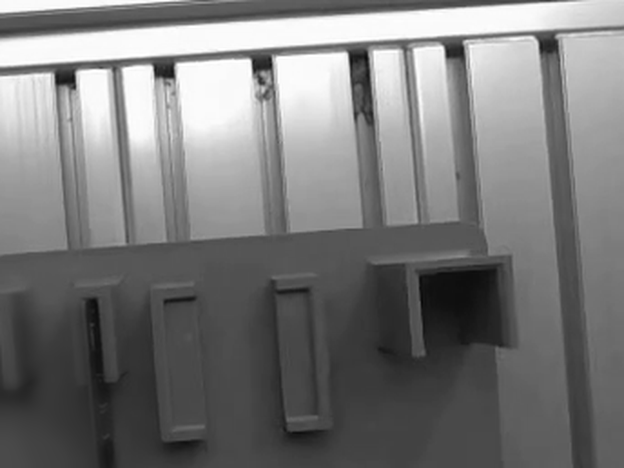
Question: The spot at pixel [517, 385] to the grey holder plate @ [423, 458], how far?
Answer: around 5 centimetres

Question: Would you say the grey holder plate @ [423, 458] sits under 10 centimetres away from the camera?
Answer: no

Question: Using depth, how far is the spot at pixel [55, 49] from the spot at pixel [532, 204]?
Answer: around 20 centimetres

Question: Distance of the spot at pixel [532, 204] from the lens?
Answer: around 31 centimetres

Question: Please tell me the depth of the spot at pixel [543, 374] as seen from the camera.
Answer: around 31 centimetres

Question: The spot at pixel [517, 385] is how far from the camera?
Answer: around 31 centimetres

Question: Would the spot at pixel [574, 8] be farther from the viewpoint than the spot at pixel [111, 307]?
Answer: yes

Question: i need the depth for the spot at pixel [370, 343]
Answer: around 29 centimetres

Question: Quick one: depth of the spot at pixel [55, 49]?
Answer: around 28 centimetres

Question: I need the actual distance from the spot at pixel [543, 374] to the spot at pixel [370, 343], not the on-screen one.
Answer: around 8 centimetres

